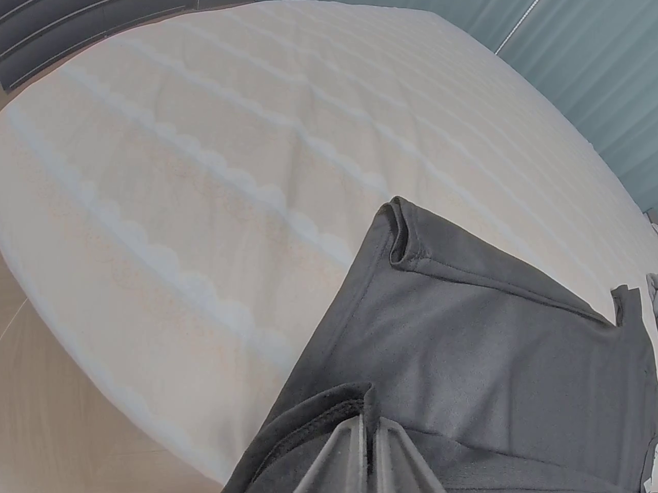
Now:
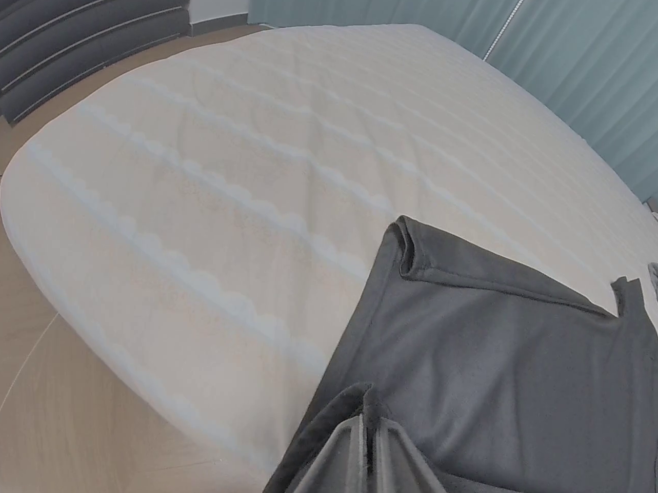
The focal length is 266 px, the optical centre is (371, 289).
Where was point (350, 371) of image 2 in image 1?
[323, 369]
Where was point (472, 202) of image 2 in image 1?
[474, 191]
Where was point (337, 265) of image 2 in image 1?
[318, 247]
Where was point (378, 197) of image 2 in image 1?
[372, 175]
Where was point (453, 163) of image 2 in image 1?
[457, 148]
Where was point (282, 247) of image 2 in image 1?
[256, 222]
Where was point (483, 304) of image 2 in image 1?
[481, 303]
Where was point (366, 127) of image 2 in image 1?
[365, 101]
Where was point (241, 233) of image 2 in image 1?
[210, 204]
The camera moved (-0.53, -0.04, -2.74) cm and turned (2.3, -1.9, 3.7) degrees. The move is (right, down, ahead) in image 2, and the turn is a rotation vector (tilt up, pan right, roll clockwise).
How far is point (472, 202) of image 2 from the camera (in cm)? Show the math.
Same point in image 1: (474, 191)
Lens distortion: too large to triangulate
Estimated depth ≈ 30.2 cm
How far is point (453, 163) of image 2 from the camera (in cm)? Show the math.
Same point in image 1: (457, 148)
Lens distortion: too large to triangulate
Estimated depth ≈ 32.9 cm
